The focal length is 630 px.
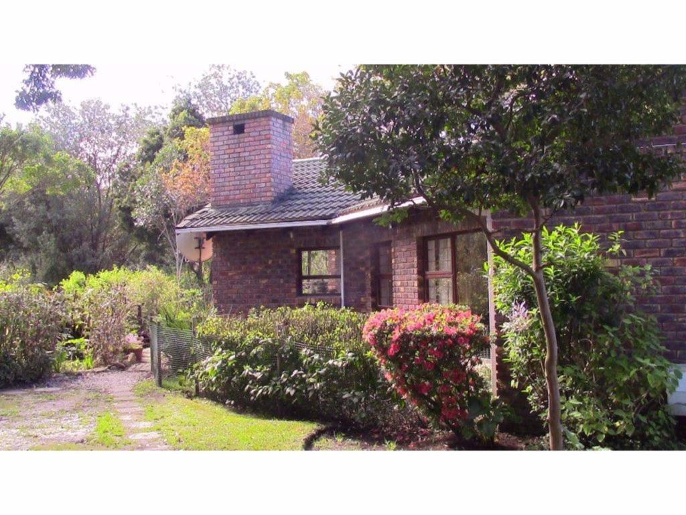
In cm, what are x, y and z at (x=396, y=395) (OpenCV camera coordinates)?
(52, 135, 612)

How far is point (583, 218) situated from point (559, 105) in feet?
7.48

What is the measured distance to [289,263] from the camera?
11477mm

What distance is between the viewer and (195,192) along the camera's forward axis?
21.7 m

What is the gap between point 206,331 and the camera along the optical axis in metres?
8.54

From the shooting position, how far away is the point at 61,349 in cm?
1116

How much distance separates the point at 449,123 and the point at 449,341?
2.04 metres

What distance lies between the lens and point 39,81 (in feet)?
27.2

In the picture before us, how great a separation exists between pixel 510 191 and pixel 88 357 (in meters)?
9.89

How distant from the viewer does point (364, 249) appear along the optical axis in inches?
417

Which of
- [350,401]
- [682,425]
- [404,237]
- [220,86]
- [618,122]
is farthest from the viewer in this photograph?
[220,86]

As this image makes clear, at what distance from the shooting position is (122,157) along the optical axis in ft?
101

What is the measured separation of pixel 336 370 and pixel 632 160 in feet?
12.1

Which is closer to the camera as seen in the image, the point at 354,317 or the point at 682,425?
the point at 682,425

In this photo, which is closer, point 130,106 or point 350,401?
point 350,401

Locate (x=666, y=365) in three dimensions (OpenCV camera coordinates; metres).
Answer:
(2.67, 0.89, 5.16)

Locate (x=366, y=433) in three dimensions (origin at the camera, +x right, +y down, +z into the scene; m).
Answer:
(0.24, 1.79, 6.38)

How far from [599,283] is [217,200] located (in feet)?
29.3

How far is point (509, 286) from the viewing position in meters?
5.62

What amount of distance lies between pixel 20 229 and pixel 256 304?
59.3 ft

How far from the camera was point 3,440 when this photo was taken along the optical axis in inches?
258

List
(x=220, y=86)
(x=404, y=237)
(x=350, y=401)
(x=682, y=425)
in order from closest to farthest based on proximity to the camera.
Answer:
(x=682, y=425), (x=350, y=401), (x=404, y=237), (x=220, y=86)

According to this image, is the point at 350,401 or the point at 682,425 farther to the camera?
the point at 350,401
